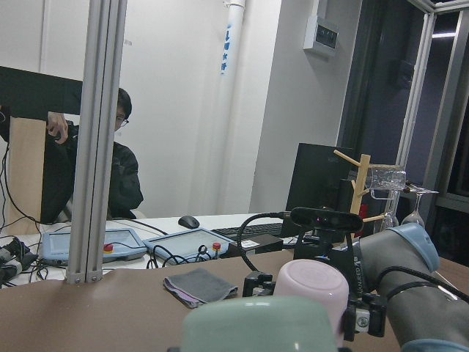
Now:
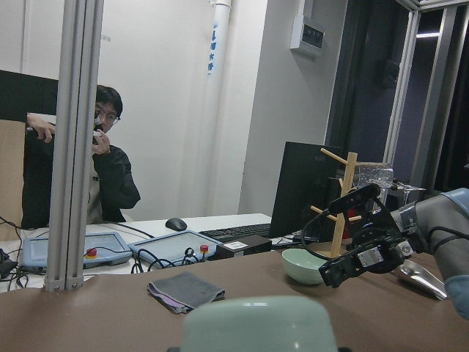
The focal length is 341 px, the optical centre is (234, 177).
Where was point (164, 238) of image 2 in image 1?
[177, 235]
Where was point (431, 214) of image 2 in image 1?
moved
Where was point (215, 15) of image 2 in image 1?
[229, 15]
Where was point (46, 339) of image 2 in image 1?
[69, 329]
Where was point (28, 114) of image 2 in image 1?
[49, 113]
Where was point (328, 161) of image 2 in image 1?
[341, 163]
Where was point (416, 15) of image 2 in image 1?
[432, 17]
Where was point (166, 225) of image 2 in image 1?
[179, 222]
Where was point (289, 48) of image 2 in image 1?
[302, 49]
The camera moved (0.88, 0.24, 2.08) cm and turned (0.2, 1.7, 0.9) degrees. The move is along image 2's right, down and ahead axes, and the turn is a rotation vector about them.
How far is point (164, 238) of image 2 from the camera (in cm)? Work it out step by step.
In image 1: (177, 235)
Lens distortion: small
Corrected for the turn = (177, 235) rotated by (-0.2, -1.7, -0.9) degrees = (167, 238)
Disparity in x = 167 - 164 = 3 px, too small to triangulate
Estimated depth ≈ 126.7 cm
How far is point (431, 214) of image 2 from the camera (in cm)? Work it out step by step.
In image 1: it moved, so can't triangulate
Estimated depth ≈ 56.1 cm
